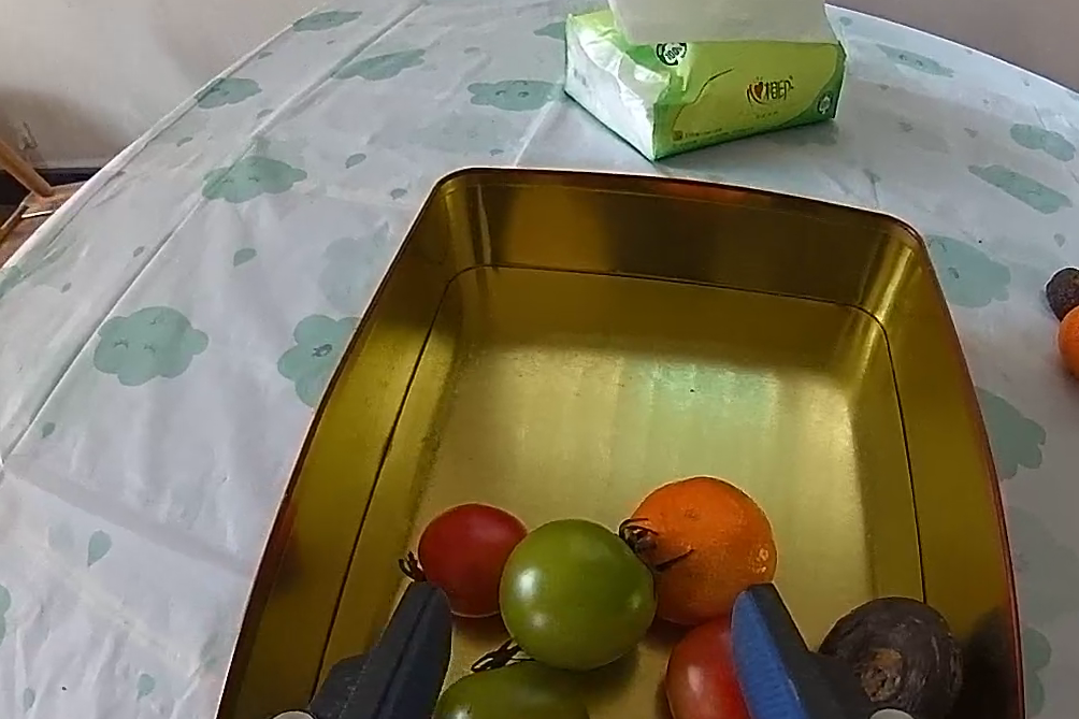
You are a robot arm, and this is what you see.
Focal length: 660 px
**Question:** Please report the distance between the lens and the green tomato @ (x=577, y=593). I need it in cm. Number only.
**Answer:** 14.1

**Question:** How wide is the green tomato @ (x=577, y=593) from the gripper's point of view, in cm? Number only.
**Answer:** 3.4

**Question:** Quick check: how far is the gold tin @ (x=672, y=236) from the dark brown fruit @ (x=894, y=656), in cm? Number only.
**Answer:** 16.3

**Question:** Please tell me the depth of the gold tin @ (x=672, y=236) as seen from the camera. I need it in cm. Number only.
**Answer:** 23.6

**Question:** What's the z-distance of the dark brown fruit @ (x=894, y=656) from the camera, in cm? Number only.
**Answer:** 14.5

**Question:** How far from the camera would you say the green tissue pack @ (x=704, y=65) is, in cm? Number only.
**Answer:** 28.2

